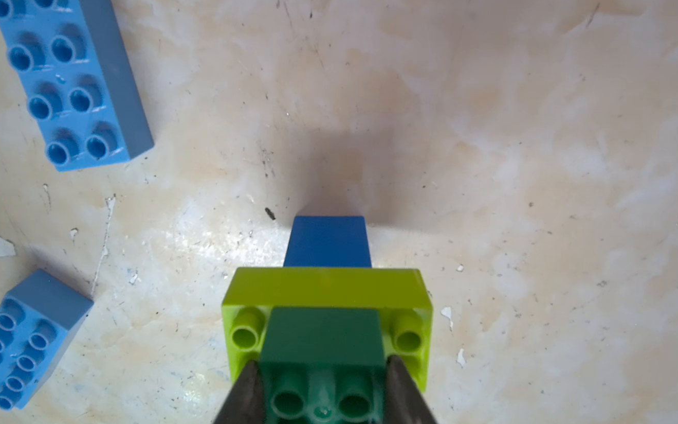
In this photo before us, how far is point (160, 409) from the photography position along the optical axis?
0.206 meters

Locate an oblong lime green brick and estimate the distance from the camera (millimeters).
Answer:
(326,290), 100 millimeters

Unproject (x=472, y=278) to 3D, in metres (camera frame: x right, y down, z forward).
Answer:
(0.062, 0.029, 0.171)

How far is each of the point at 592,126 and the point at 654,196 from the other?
0.042m

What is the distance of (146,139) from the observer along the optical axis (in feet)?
0.454

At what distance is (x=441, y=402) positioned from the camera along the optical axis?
20.2 centimetres

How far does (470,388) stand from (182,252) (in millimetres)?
165

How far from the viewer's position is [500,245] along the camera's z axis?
0.538 feet

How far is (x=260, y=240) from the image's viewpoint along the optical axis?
0.534 ft

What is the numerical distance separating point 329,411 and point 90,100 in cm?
11.9

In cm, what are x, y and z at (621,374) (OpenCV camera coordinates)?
(14.4, 7.6, 19.3)

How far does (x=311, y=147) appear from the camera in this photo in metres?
0.145

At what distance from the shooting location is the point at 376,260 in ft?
0.549

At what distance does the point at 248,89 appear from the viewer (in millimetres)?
136

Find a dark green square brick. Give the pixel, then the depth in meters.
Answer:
(324, 337), 0.088 meters

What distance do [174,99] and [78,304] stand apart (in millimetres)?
113

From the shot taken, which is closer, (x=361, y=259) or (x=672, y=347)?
(x=361, y=259)

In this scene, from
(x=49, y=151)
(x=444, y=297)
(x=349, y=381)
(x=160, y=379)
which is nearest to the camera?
(x=349, y=381)

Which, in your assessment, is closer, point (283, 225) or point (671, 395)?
point (283, 225)
